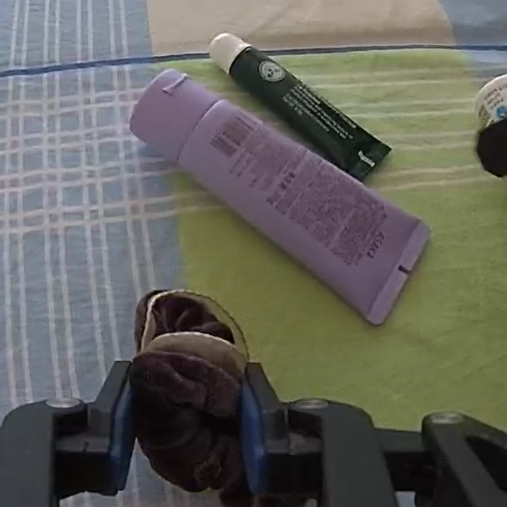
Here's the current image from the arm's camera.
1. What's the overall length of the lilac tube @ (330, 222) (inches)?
Around 4.4 in, longest side.
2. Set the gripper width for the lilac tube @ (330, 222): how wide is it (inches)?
About 1.3 in.
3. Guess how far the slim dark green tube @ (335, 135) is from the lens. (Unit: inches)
Roughly 9.2 in from the viewpoint.
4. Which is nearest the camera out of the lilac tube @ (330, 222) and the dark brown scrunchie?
I'd say the dark brown scrunchie.
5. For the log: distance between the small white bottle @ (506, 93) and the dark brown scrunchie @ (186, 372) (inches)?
About 7.1 in, straight-line.
